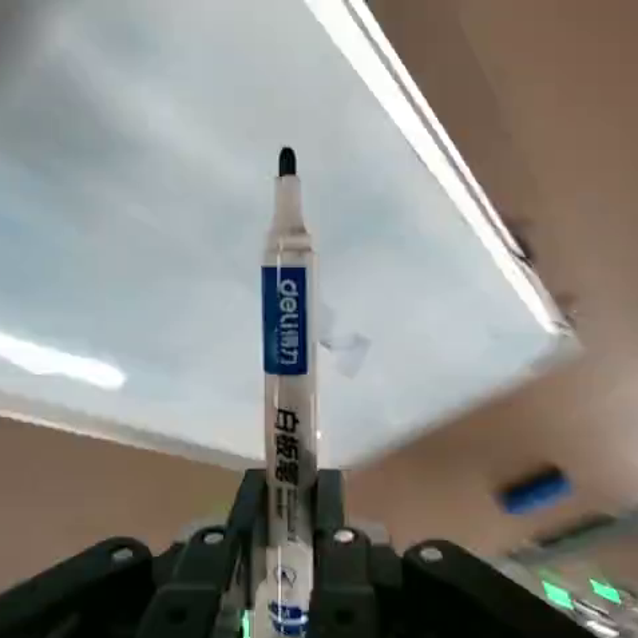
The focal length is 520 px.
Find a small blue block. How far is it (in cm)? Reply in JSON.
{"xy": [531, 491], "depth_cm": 73.2}
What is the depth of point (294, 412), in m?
0.13
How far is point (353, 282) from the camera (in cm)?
29.4
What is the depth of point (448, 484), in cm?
62.3
